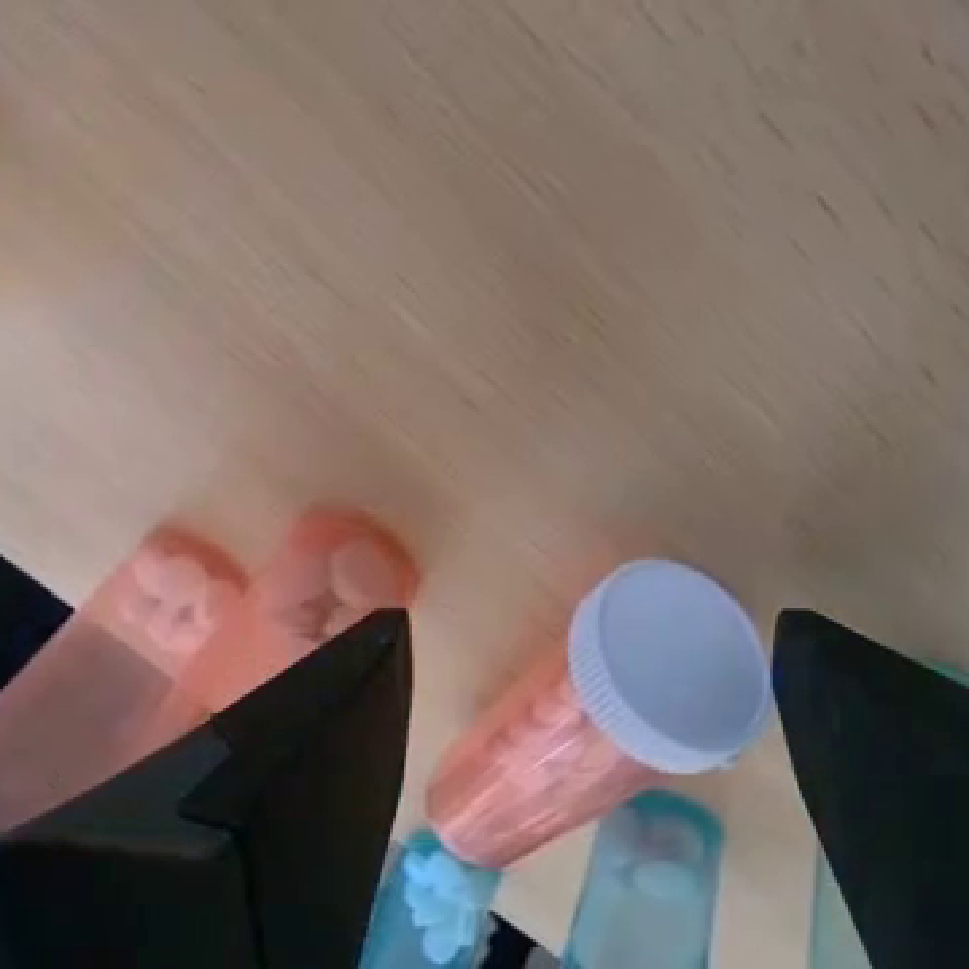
Q1. teleop check: sideways distance from claw to the pink bottle seen at x=636, y=709?
A1. 0.1 cm to the right

